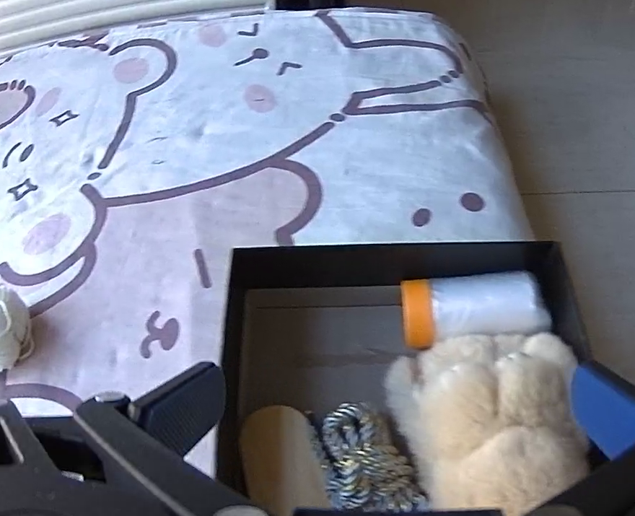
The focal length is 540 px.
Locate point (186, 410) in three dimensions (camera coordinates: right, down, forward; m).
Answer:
(-0.028, 0.032, 0.109)

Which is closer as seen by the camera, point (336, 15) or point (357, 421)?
point (357, 421)

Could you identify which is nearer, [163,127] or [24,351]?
[24,351]

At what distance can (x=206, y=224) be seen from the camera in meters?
0.414

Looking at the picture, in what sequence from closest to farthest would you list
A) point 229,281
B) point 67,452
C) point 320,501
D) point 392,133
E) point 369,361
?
point 67,452 < point 320,501 < point 229,281 < point 369,361 < point 392,133

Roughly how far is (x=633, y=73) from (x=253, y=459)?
0.879m

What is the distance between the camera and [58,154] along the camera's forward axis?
486 millimetres

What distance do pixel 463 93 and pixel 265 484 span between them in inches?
15.57

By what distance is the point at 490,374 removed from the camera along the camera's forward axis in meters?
0.260

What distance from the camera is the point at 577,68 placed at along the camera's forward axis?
0.786m

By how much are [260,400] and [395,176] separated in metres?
0.210

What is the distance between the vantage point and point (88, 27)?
1.976 ft

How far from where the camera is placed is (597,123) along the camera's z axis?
70.7 centimetres

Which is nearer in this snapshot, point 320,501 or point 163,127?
point 320,501

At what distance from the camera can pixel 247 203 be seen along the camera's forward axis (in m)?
0.424

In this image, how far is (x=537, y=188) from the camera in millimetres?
638

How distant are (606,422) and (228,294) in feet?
0.751

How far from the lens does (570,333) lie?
279 mm

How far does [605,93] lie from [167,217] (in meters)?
0.704

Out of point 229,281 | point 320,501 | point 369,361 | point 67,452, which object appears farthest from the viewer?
point 369,361

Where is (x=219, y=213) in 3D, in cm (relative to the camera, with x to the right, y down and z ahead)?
(-7.8, -3.4, 42.0)

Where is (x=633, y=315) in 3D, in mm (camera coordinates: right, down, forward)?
(348, 69, 521)

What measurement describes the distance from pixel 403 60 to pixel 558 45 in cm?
48.8
